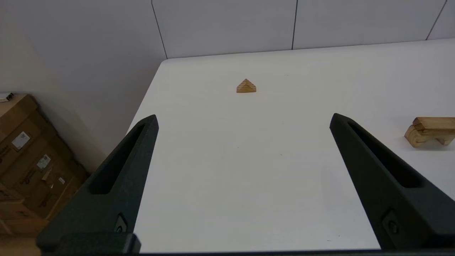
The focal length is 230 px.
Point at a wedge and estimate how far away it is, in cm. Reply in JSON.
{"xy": [246, 86], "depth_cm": 55.8}
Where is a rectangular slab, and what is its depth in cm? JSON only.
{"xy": [434, 123], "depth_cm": 37.5}
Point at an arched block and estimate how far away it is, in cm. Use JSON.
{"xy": [414, 136], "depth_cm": 39.5}
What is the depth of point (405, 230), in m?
0.070
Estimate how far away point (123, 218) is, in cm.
7.5
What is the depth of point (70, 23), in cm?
66.3
